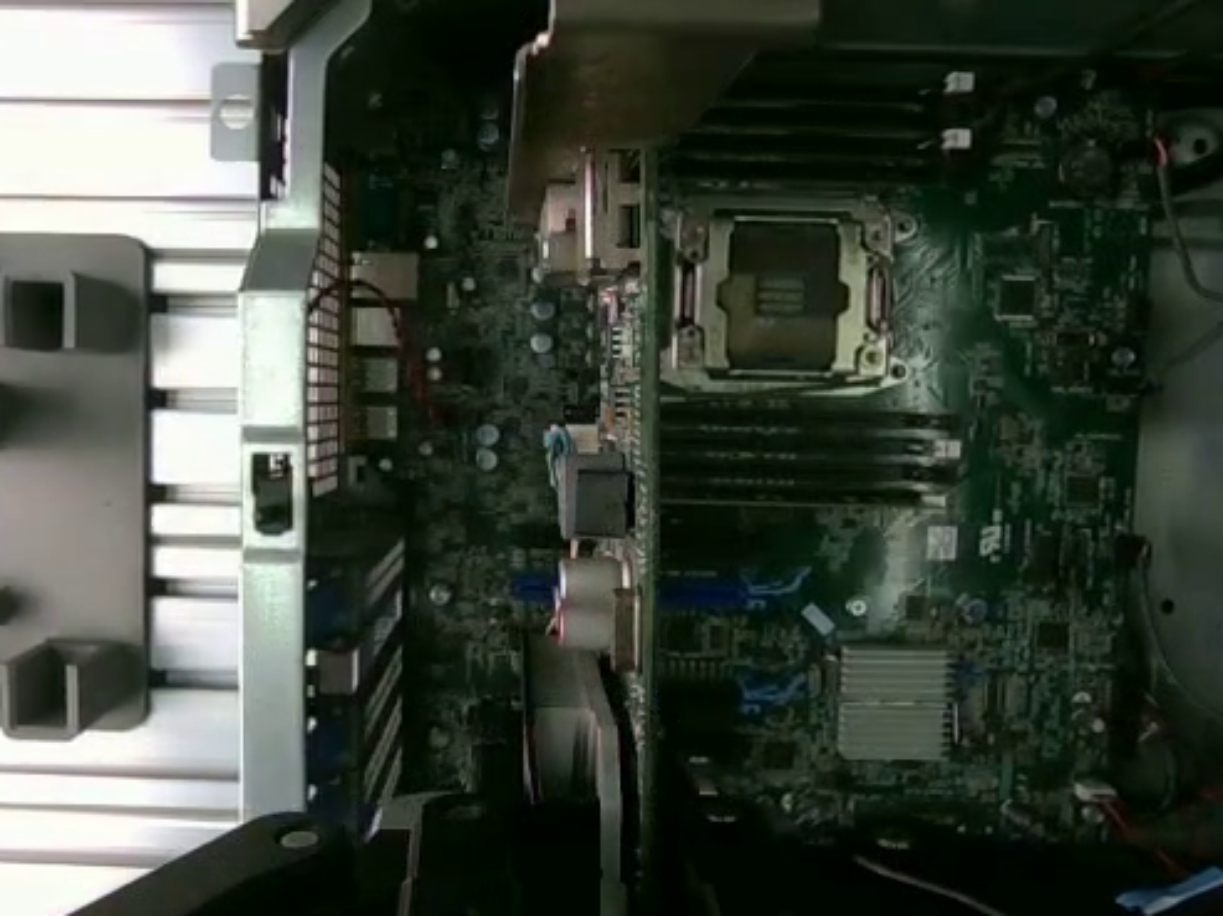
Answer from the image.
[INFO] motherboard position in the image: (968, 497)
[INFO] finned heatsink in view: yes
